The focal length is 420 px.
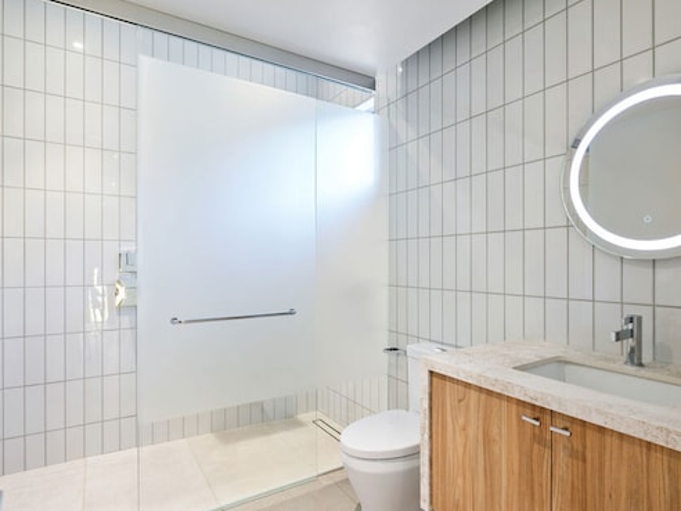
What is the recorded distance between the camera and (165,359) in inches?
72.3

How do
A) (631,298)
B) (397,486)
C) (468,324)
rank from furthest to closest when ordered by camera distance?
(468,324), (397,486), (631,298)

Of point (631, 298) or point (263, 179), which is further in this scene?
point (263, 179)

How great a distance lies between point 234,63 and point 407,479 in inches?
82.6

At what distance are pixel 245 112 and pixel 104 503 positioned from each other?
6.64 ft

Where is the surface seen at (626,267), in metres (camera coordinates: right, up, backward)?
(1.02, -0.04, -1.46)

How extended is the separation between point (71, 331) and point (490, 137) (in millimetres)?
2527

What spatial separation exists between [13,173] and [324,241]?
5.70ft

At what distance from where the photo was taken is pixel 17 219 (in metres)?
2.33

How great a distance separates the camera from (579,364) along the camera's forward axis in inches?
57.3

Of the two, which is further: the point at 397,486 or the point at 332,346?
the point at 332,346

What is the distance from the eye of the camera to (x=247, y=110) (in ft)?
6.71

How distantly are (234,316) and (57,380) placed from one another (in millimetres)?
1252

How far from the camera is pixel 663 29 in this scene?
4.47 ft

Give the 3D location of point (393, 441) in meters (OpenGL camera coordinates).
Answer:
(0.23, -0.79, -1.75)

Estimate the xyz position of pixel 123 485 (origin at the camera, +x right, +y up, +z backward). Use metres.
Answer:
(-1.14, -1.21, -2.21)

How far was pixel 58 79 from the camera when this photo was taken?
2438 mm

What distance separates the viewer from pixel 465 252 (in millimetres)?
2068

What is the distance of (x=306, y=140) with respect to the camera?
2.23 meters

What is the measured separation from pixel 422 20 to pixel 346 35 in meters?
0.38

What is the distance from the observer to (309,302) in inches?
88.7

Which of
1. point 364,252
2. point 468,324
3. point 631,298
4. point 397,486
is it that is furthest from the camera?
point 364,252

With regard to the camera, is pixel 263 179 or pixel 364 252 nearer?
pixel 263 179
